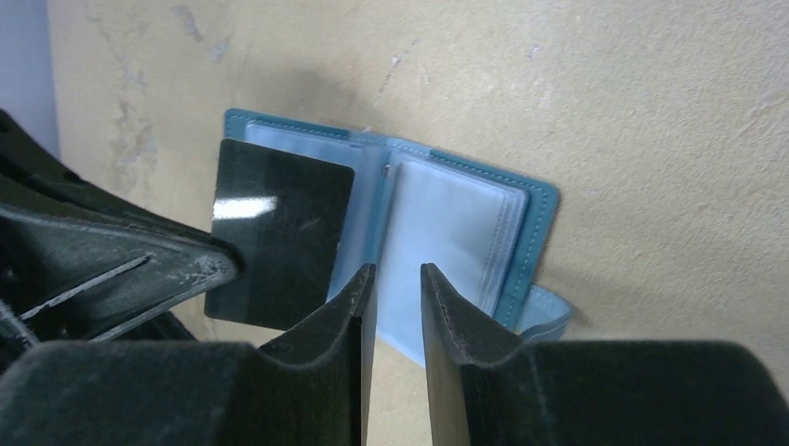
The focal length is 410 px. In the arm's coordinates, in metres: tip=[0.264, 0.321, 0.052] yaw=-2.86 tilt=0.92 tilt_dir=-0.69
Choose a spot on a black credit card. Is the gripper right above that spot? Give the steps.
Black credit card: pixel (279, 232)
Spot straight below the gripper: (445, 253)
Gap right in the image: about -0.058 m
Gap up in the image: about 0.008 m
Image right, in the arm's axes = (cos(yaw), sin(yaw)) = (cos(-2.86), sin(-2.86)) = (-0.961, -0.278)
Image up, in the arm's axes = (-sin(yaw), cos(yaw)) = (0.278, -0.961)
Move = gap right * image right + gap up * image up = -0.058 * (-0.961, -0.278) + 0.008 * (0.278, -0.961) = (0.058, 0.008) m
Target = tip + move = (0.264, 0.321) + (0.058, 0.008) = (0.322, 0.329) m
Distance to move = sqrt(0.058^2 + 0.008^2) = 0.059 m
Lined up (within 0.02 m)? 0.059 >= 0.02, so no
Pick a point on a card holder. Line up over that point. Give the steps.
Card holder: pixel (535, 223)
Spot straight below the gripper: (445, 253)
Gap right in the image: about 0.037 m
Gap up in the image: about 0.015 m
Image right, in the arm's axes = (cos(yaw), sin(yaw)) = (cos(-2.86), sin(-2.86)) = (-0.961, -0.278)
Image up, in the arm's axes = (-sin(yaw), cos(yaw)) = (0.278, -0.961)
Move = gap right * image right + gap up * image up = 0.037 * (-0.961, -0.278) + 0.015 * (0.278, -0.961) = (-0.031, -0.025) m
Target = tip + move = (0.264, 0.321) + (-0.031, -0.025) = (0.233, 0.296) m
Distance to move = sqrt((-0.031)^2 + (-0.025)^2) = 0.040 m
Lined up to begin with (within 0.02 m)? 0.040 >= 0.02, so no
